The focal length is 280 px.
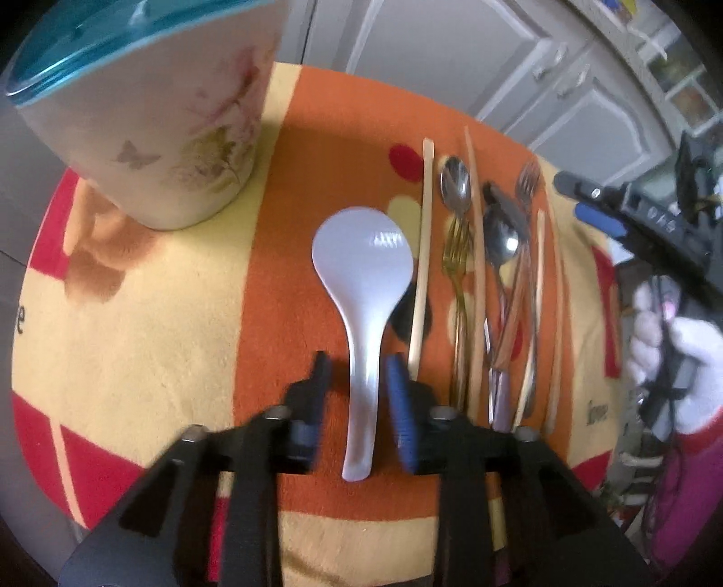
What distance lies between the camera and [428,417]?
0.080 m

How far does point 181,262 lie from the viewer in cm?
12.6

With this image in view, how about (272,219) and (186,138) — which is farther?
(272,219)

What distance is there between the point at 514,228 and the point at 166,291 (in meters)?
0.229

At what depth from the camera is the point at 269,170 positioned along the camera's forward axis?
0.153m

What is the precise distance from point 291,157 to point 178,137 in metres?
0.096

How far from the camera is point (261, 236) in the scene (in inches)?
5.58

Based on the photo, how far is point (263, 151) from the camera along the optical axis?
0.508ft

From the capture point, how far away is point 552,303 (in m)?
0.195

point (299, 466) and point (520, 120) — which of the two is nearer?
point (299, 466)

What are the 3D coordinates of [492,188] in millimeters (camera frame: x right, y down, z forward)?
(105, -83, 188)

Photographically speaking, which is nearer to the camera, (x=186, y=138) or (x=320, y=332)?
(x=186, y=138)

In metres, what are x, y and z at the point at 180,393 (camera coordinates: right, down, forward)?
(-0.087, 0.048, 0.111)

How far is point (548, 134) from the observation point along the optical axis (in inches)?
18.14

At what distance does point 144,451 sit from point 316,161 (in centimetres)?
19.9

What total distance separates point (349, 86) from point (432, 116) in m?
0.079

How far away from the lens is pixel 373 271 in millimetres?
144

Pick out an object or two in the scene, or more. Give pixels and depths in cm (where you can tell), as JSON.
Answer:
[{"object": "white spoon", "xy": [364, 289], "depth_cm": 14.1}, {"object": "floral cup", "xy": [158, 122]}, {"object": "gold fork", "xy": [457, 271], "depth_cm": 17.1}]
